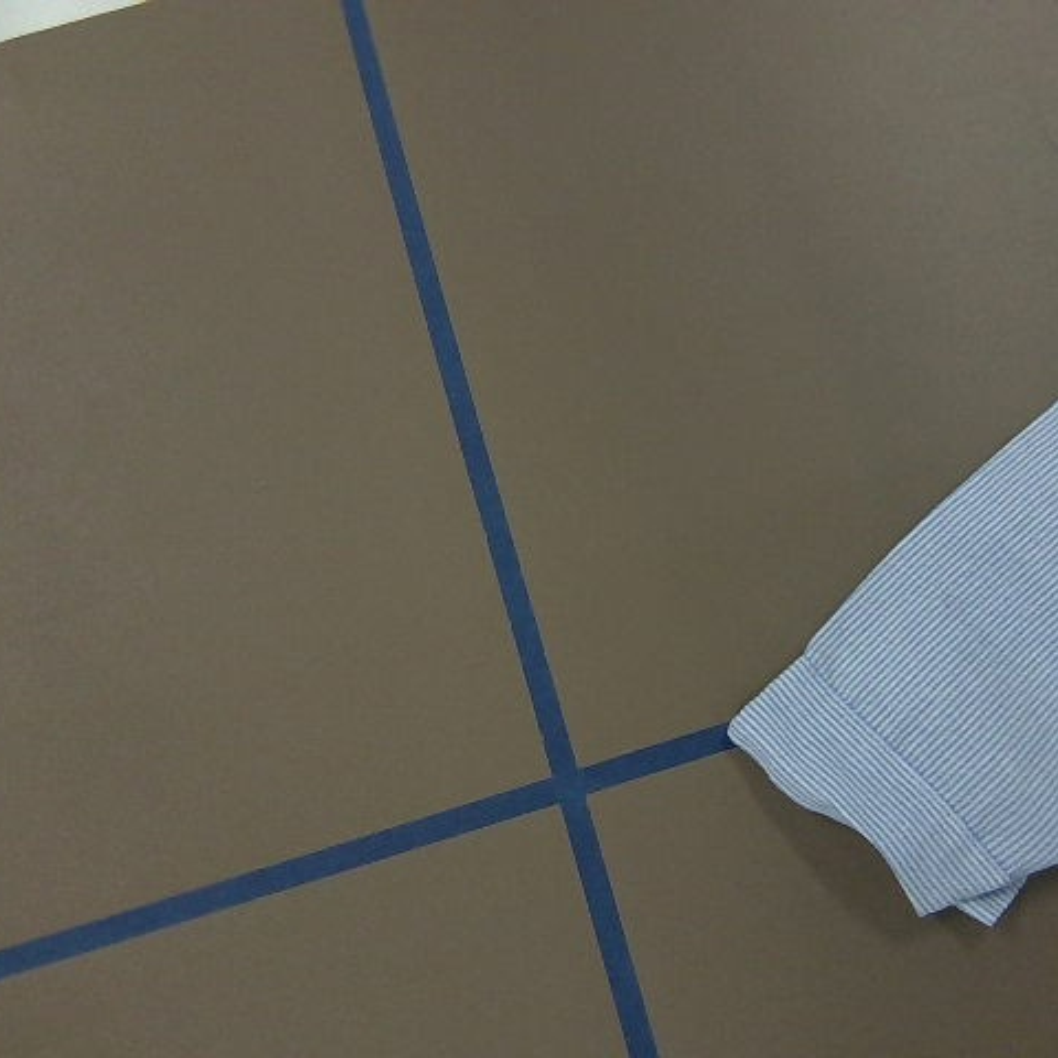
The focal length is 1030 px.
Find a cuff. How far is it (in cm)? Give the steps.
Pixel: (818, 750)
Edges: (763, 692), (988, 922)
Apparent span = √((988 − 763)² + (922 − 692)²) = 322 px
Real span ≈ 11.2 cm
Depth = focal length × real span ÷ apparent span = 1030 × 11.2 ÷ 322 = 35.8 cm
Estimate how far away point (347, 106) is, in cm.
45.9
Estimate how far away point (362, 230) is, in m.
0.44
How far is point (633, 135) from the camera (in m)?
0.45
